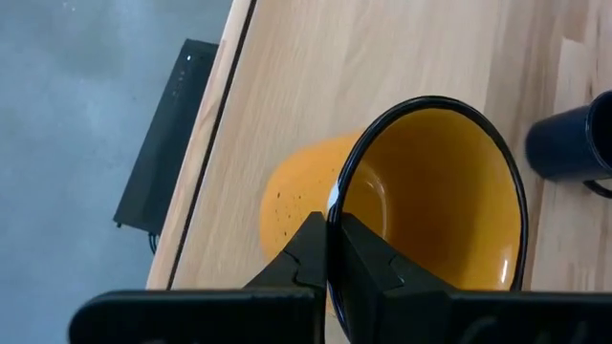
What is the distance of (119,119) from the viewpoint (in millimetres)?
1131

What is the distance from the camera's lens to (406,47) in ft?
1.346

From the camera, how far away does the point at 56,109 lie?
110.9 cm

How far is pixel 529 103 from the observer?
0.421 m

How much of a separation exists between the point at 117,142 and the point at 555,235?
4.145ft

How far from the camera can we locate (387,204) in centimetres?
16.8

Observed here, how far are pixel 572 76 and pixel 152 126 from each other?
1180 mm

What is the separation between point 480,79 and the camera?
41.7cm

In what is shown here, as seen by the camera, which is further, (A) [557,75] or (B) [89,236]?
(B) [89,236]

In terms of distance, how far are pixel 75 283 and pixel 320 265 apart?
4.342 ft

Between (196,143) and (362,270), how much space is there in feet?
0.981

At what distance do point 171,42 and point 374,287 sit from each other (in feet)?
4.479

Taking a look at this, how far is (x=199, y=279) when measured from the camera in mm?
345

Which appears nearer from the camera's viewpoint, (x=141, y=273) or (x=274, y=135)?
(x=274, y=135)

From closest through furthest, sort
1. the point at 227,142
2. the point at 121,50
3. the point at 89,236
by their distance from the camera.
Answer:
the point at 227,142 → the point at 89,236 → the point at 121,50

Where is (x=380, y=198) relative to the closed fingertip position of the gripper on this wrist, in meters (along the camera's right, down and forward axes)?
(0.029, -0.006, 0.059)

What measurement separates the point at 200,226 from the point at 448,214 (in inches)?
11.04

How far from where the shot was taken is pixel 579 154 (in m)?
0.343

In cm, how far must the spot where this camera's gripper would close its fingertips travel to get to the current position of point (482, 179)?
7.6

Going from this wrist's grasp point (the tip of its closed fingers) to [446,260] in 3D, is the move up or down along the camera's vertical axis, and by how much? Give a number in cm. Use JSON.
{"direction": "down", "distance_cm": 2.2}

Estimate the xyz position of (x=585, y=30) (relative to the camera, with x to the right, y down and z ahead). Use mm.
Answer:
(403, -210, 445)

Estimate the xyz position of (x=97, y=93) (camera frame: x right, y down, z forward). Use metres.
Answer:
(-0.780, -0.302, 1.133)

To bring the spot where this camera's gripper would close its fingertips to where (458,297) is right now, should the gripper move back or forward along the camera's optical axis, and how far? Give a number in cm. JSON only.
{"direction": "back", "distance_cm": 7.4}

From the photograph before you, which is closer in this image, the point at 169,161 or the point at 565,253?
the point at 565,253

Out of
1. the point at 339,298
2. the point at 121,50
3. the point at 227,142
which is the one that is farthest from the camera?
the point at 121,50

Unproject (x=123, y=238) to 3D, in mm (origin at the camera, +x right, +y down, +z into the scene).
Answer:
(-652, 226, 1088)

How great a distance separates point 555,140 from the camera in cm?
36.9
